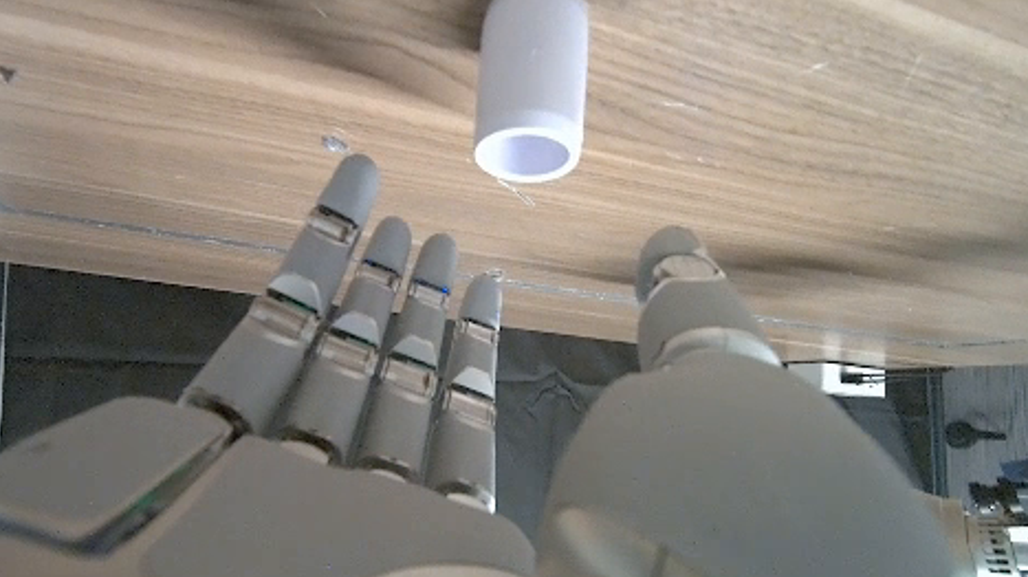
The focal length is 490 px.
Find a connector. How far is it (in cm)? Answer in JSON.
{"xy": [531, 78], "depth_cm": 13.6}
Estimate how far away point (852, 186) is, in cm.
24.4
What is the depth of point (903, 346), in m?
0.65
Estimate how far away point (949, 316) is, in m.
0.47
